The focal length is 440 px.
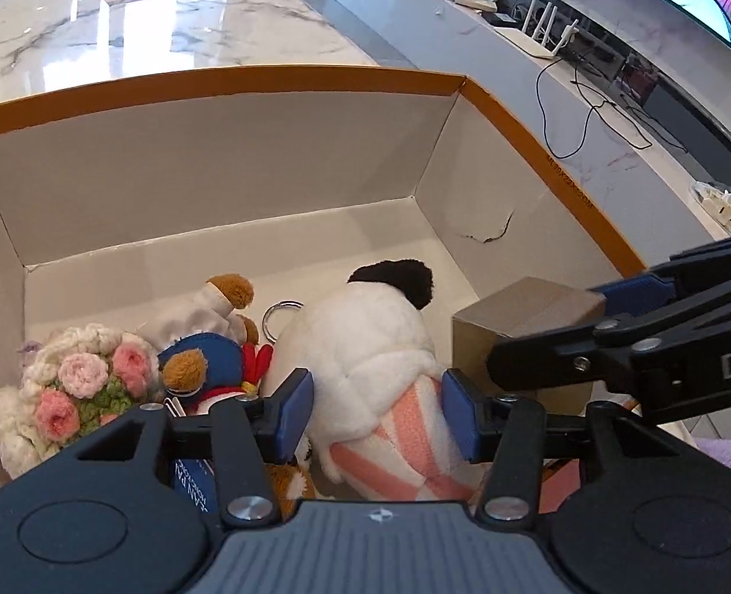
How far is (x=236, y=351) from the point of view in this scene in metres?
0.177

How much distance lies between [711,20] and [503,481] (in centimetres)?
125.5

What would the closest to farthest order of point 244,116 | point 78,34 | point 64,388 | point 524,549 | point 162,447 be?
point 524,549 < point 162,447 < point 64,388 < point 244,116 < point 78,34

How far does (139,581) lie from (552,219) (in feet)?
0.799

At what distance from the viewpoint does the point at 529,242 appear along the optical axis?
248 millimetres

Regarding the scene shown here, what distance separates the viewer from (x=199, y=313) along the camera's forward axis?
17.6 centimetres

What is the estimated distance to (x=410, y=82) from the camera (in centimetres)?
24.2

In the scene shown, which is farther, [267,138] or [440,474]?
[267,138]

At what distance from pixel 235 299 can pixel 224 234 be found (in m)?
0.098

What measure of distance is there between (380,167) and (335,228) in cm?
5.3

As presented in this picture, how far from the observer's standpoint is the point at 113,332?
5.54 inches

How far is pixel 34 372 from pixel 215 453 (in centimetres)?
9.4

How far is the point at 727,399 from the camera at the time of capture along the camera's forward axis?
0.069m

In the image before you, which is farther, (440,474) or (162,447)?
(440,474)

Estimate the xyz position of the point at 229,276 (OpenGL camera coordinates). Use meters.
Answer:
(-0.061, 0.009, -0.191)

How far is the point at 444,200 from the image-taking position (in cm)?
30.7

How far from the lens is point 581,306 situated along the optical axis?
14.7cm

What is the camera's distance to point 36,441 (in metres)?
0.113

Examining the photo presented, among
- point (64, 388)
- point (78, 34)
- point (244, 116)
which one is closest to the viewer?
point (64, 388)

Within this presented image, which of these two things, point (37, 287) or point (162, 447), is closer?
point (162, 447)

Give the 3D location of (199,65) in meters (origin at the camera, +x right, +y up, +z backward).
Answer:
(-0.183, 0.248, -0.402)

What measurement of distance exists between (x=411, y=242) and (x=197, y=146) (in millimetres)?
164

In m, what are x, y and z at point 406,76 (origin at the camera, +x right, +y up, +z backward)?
(0.023, 0.130, -0.236)
